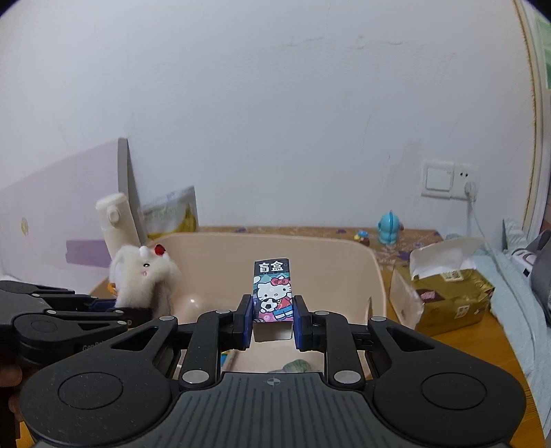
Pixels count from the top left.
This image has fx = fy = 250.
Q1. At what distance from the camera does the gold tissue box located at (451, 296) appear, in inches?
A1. Approx. 10.4 inches

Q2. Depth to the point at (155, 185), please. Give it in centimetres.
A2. Approx. 68.2 centimetres

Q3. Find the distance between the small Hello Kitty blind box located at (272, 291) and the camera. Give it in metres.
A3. Approx. 0.134 metres

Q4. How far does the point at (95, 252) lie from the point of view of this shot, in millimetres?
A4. Approx. 703 millimetres

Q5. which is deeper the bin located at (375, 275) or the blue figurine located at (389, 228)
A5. The blue figurine

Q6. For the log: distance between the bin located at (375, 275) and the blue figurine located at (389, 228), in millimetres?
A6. Approx. 312 millimetres

